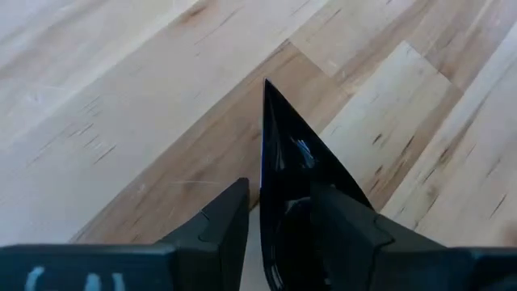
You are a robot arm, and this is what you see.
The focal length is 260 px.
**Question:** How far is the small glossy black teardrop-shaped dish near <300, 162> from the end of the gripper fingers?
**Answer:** 0.6 inches

